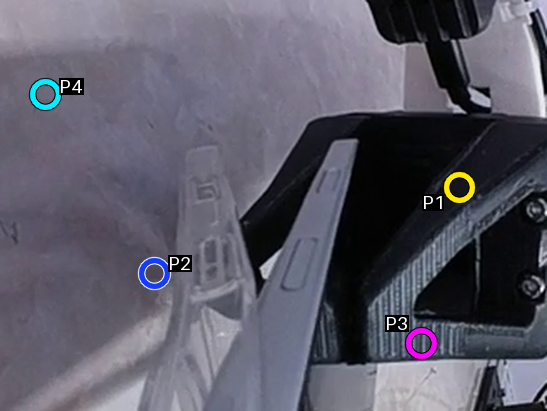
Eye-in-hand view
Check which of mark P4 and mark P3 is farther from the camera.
mark P4
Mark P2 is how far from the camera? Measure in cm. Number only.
18.9
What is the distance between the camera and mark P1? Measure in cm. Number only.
13.2
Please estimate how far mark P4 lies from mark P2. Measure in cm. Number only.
6.7
